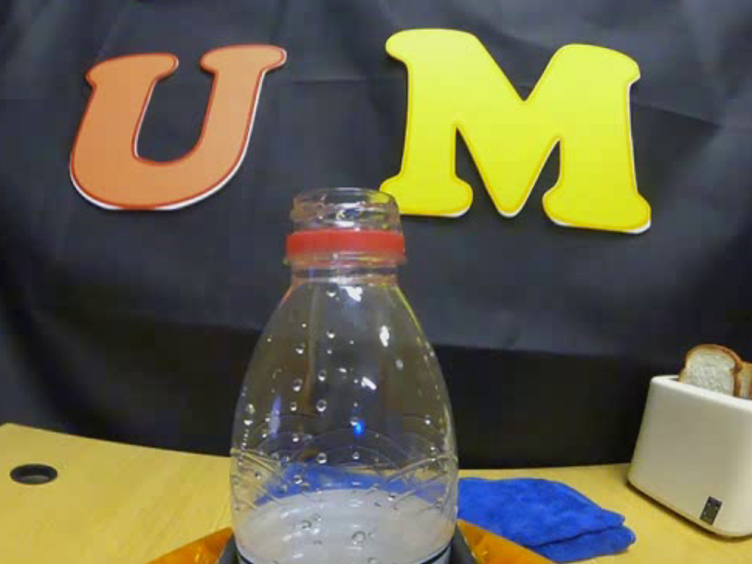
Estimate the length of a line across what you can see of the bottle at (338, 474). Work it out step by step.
True size ≈ 5.1 cm
Endpoints: (231, 474), (456, 474)
Size in the image = 456 − 231 = 225 px
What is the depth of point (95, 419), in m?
0.560
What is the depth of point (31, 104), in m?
0.530
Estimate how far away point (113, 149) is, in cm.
53.3
